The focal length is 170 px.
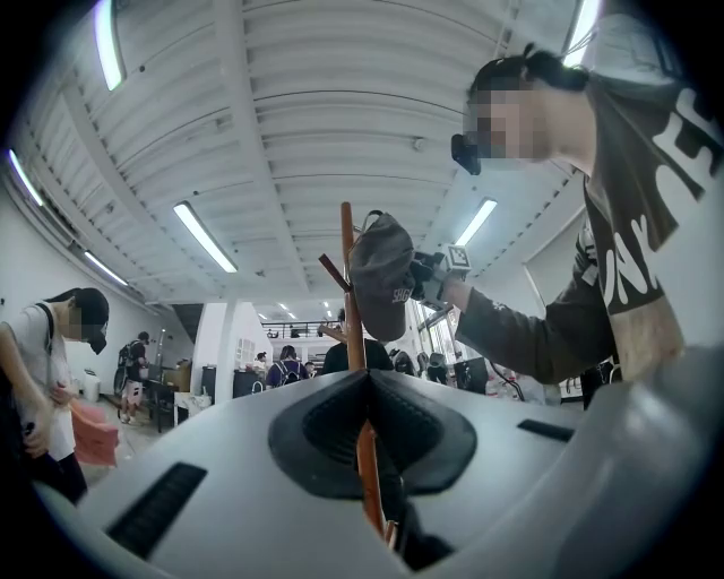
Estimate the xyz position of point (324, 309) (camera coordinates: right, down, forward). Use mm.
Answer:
(-1192, 614, 4991)

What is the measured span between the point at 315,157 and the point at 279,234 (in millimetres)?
969

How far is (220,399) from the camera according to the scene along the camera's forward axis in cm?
201.7

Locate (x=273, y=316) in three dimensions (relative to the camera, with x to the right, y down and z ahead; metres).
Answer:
(-3.053, 0.920, 5.305)

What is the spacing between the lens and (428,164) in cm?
141.1

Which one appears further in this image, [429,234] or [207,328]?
[207,328]

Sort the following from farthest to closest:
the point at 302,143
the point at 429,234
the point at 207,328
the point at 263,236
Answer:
the point at 207,328 > the point at 429,234 > the point at 263,236 > the point at 302,143

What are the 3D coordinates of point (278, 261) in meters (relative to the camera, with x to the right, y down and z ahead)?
(-1.351, -0.430, 2.525)

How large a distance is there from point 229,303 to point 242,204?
2195 millimetres

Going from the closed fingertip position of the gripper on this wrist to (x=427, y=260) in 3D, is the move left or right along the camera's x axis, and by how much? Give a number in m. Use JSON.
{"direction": "right", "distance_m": 0.136}

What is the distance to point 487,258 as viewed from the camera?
9.989ft

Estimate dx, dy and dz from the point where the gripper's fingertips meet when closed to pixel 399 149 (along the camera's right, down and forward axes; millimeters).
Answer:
(316, -1313, 1166)

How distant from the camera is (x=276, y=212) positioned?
162.6 centimetres

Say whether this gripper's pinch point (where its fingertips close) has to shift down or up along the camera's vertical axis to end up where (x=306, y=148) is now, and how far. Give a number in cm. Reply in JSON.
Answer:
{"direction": "up", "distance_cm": 126.5}

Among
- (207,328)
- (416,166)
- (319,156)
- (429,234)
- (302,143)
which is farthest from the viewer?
(207,328)

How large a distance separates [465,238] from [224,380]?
4.23 meters

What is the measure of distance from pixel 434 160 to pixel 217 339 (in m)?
4.85

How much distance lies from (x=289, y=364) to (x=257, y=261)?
166.4 cm

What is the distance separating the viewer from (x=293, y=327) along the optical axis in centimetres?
561.3

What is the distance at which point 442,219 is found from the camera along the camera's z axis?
2053 mm

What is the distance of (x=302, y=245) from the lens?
2301mm

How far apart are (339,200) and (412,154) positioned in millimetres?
877

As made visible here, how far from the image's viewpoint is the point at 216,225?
1689 millimetres

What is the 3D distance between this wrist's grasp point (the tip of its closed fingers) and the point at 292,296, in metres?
3.34

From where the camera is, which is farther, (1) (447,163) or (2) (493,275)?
(2) (493,275)

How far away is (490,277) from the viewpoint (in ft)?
10.96
